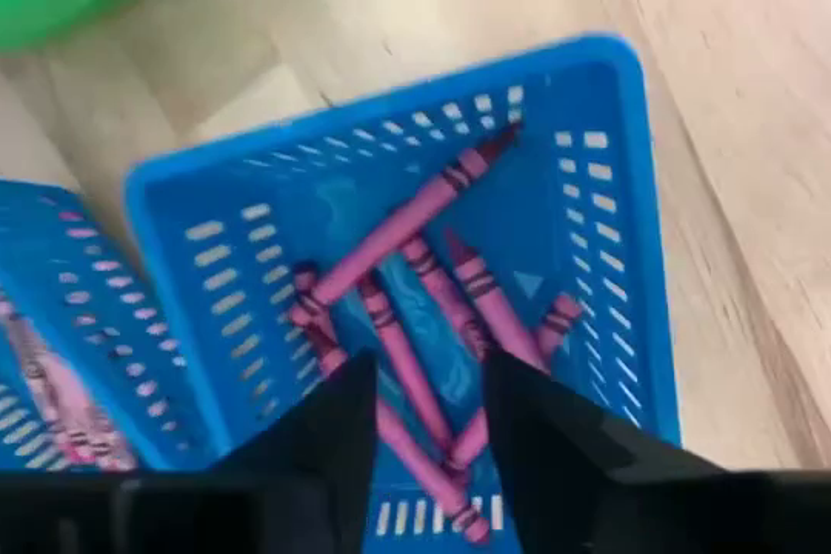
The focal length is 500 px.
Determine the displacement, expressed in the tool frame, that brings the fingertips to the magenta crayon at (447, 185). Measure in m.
right 0.007 m / up 0.031 m / forward 0.048 m
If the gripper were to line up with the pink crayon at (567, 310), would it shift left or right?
right
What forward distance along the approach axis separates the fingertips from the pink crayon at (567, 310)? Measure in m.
0.047 m
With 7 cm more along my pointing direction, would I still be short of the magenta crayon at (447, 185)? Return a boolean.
false
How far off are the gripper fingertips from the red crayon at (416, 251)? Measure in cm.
5.2 cm
